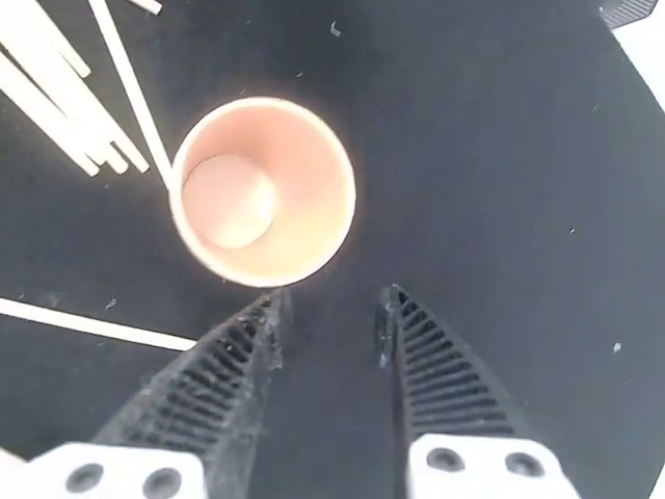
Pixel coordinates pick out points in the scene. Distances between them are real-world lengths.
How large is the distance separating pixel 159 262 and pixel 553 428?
0.345 metres

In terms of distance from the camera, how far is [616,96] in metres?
0.411

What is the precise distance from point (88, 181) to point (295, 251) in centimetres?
11.9

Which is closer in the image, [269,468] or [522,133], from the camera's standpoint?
[269,468]

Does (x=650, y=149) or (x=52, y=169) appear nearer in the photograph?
(x=52, y=169)

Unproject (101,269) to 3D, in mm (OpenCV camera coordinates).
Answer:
(-122, 14, 256)

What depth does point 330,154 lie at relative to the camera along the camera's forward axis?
0.680 feet

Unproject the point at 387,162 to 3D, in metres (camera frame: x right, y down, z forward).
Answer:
(0.042, -0.055, 0.324)

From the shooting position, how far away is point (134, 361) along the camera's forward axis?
26.4 centimetres

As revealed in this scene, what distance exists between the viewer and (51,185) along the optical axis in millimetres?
245

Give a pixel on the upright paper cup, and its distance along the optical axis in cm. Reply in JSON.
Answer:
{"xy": [262, 191], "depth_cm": 27.9}

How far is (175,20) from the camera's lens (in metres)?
0.266

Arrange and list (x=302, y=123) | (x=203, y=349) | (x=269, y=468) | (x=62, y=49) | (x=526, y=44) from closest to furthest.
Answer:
(x=203, y=349), (x=302, y=123), (x=62, y=49), (x=269, y=468), (x=526, y=44)

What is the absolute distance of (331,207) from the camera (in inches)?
8.65

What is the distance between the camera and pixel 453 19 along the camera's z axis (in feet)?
1.117

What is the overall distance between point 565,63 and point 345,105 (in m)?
0.206

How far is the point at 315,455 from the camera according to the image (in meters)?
0.312

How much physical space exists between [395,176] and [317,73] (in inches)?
3.38
